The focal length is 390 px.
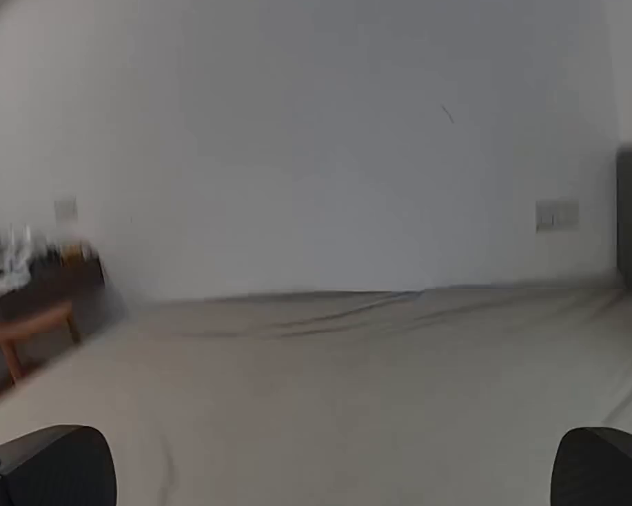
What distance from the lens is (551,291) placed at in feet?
3.359

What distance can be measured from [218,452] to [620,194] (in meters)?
1.527

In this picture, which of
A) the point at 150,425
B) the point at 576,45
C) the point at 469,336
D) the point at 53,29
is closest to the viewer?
the point at 150,425

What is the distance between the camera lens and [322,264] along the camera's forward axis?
4.925ft

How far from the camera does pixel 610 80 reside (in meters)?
1.061

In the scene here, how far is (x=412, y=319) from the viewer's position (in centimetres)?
111.5

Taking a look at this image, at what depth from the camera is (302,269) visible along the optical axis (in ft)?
5.004

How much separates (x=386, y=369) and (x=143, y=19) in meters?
1.668

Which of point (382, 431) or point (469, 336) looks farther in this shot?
point (469, 336)

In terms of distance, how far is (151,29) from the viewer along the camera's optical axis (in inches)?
55.62

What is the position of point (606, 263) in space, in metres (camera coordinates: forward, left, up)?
(1.218, -1.100, -0.046)

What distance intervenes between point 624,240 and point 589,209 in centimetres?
19.6

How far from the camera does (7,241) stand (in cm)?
190.8

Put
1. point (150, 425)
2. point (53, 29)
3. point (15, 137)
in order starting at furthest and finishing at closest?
point (15, 137), point (53, 29), point (150, 425)

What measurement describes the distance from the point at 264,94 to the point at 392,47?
499 millimetres

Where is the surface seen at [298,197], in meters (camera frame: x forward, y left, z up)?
(1.454, 0.065, 0.208)

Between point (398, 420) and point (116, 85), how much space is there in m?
1.713

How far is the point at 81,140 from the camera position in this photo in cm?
162.7

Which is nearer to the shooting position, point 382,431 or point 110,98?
point 382,431

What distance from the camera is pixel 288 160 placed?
4.689 ft

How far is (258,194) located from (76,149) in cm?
100.6

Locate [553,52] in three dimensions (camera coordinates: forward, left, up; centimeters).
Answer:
(109.8, -83.4, 71.1)

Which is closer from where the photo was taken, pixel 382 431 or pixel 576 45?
pixel 382 431
